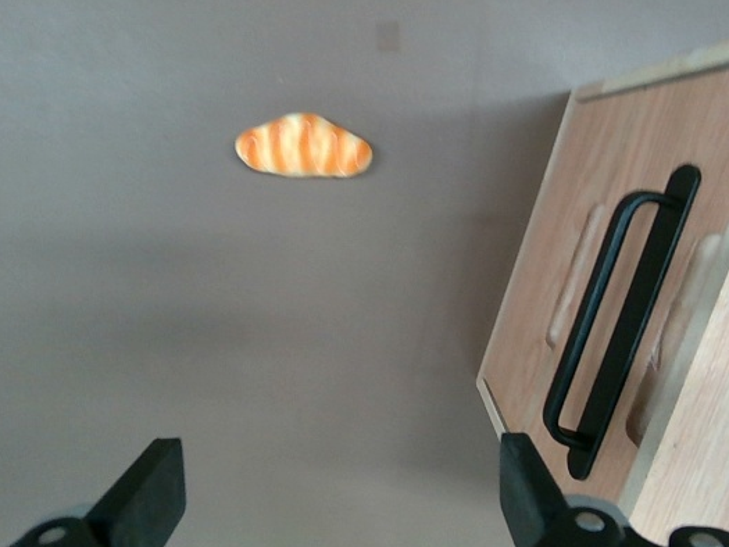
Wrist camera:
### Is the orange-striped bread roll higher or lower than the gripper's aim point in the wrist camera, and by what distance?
up by 0.090 m

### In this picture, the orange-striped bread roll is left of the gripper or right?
left

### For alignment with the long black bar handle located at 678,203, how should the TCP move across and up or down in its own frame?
right by 0.187 m, then up by 0.052 m

